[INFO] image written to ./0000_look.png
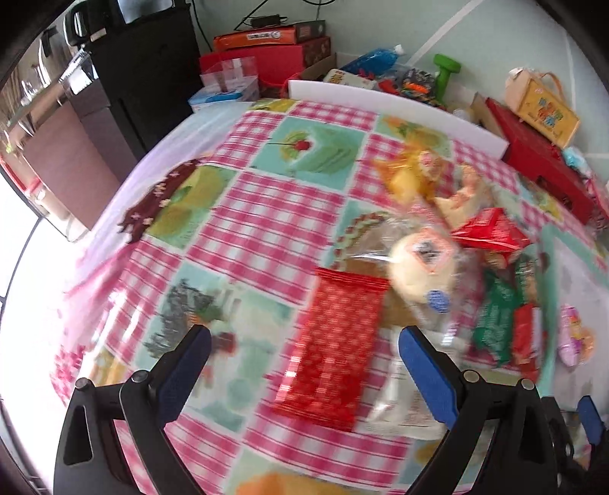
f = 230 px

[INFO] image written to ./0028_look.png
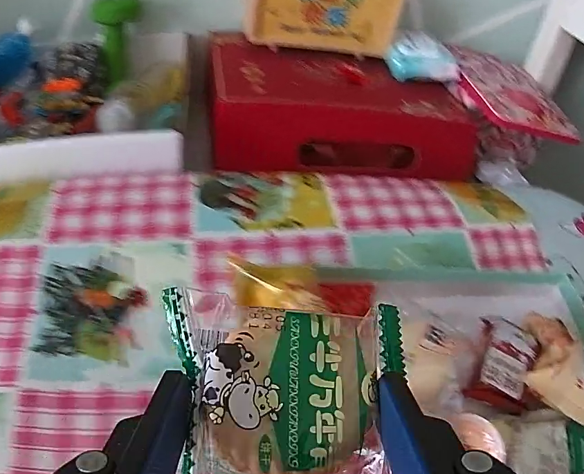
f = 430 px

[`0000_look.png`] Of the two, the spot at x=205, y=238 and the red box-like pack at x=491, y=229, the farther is the spot at x=205, y=238.
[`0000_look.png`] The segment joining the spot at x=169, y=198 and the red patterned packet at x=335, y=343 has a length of 9.8 in.
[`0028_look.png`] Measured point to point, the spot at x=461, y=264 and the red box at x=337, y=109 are 8.6 in apart.
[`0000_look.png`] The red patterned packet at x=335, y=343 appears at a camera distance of 6.3 in.
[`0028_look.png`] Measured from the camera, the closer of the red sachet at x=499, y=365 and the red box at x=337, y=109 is the red sachet.
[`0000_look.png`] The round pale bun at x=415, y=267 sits 6.1 in from the camera.
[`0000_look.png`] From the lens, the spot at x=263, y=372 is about 6.4 in away.
